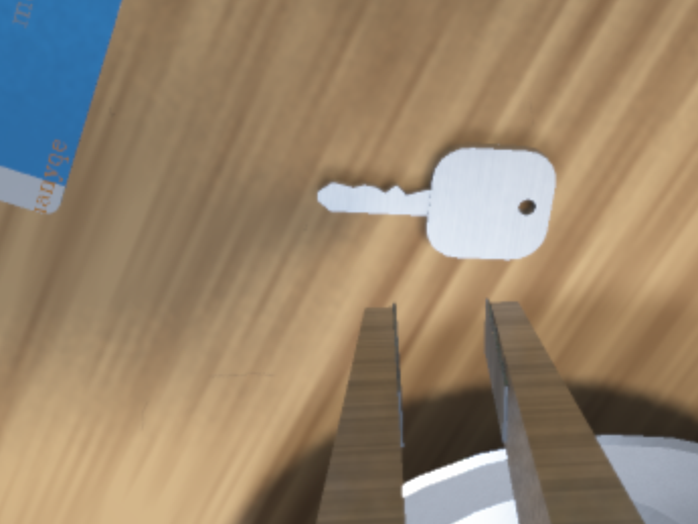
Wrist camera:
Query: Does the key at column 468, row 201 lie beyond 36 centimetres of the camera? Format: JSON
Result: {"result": false}
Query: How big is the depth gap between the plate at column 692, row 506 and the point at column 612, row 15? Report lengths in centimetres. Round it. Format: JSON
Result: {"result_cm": 6}
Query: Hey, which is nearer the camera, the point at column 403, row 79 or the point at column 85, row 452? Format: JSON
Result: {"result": "point at column 403, row 79"}
